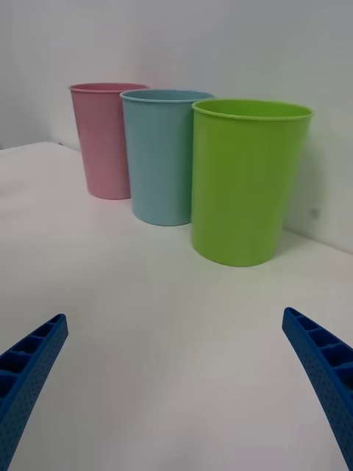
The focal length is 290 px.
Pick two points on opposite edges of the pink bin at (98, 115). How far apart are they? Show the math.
Physical size ≈ 26.4 cm
Edge pixels: (108, 83), (108, 199)
Size in pixels = 199 − 83 = 116 px
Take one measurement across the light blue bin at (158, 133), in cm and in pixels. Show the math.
Physical size ≈ 26.2 cm
Edge pixels: (161, 224), (166, 90)
Size in pixels = √((166 − 161)² + (224 − 90)²) = 134 px
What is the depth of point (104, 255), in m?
0.473
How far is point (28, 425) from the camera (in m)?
0.256
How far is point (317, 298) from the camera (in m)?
0.396
